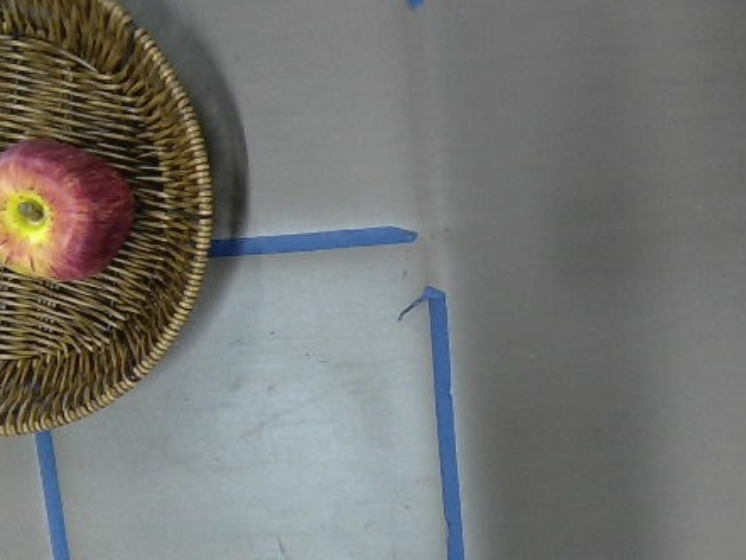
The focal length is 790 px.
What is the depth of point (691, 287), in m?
0.440
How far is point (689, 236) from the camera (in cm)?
43.5
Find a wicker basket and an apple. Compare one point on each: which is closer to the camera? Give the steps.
Wicker basket: pixel (17, 51), depth ~ 42.5 cm
Apple: pixel (51, 211), depth ~ 37.2 cm
Compare the depths: 37.2 < 42.5
Closer: apple
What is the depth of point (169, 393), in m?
0.459
